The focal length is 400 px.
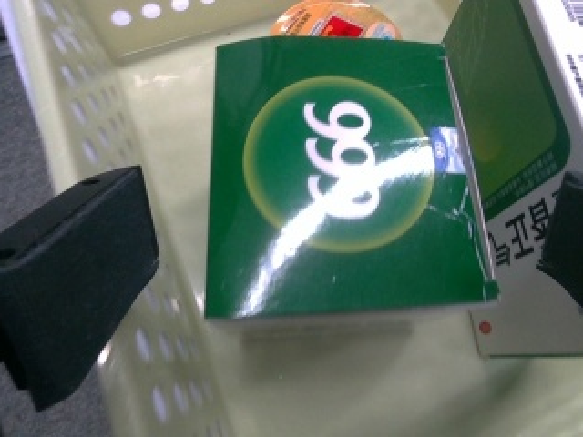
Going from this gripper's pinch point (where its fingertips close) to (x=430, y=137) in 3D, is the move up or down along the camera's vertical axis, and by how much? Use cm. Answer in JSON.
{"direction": "up", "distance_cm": 1.9}

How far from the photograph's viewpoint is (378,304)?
0.316 feet

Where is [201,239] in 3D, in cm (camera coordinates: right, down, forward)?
(-4.1, 1.0, 18.4)

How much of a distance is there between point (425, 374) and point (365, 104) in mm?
116

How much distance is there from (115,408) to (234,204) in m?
0.054

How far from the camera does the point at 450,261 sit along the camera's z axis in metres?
0.101

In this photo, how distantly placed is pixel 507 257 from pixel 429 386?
0.216 ft

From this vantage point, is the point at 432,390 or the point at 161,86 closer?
the point at 432,390

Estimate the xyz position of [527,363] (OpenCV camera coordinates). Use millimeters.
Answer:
(103, 63, 164)

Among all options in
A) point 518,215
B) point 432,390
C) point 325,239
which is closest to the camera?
point 325,239

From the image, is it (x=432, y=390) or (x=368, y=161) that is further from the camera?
(x=432, y=390)

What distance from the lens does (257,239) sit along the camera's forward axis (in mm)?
103

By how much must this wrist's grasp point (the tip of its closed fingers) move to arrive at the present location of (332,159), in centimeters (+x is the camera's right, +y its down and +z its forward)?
(-0.2, -1.2, 0.4)

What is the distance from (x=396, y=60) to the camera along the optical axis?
0.409 feet

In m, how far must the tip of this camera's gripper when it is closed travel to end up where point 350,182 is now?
0.006

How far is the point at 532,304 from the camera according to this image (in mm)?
126

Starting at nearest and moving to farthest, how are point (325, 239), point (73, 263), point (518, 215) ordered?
point (73, 263) → point (325, 239) → point (518, 215)

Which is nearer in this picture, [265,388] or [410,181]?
[410,181]

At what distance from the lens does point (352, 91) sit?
0.392ft

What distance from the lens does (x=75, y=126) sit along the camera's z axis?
0.121 m

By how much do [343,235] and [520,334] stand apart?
0.276 feet

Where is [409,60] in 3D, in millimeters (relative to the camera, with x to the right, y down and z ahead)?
(38, -51, 125)

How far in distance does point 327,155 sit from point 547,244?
59 millimetres

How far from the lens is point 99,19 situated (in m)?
0.195

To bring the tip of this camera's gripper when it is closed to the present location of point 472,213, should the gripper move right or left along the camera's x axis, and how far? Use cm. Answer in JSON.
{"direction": "right", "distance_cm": 3.7}

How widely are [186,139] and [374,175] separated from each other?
122mm

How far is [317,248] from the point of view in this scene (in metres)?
0.102
